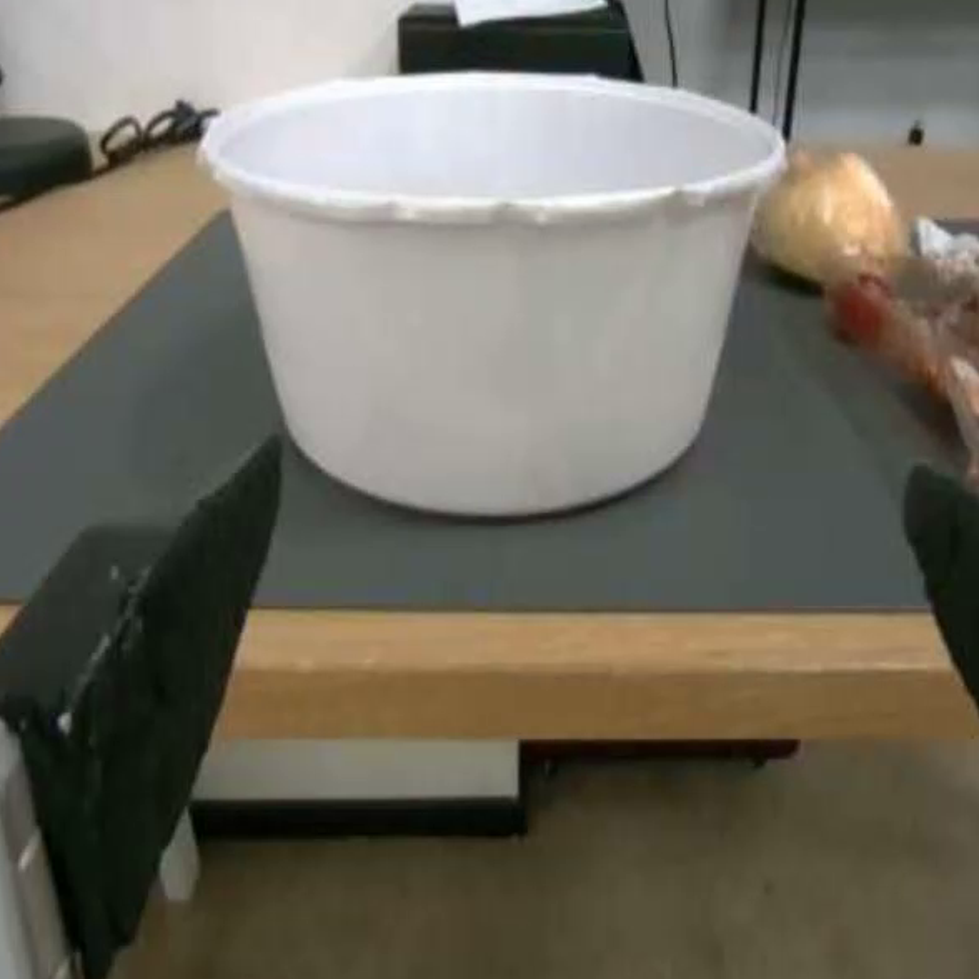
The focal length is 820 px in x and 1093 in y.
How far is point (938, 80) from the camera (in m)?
2.948
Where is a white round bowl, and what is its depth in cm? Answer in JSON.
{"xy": [491, 258], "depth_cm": 25.3}
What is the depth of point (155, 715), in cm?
9.2
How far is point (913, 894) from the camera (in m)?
1.170
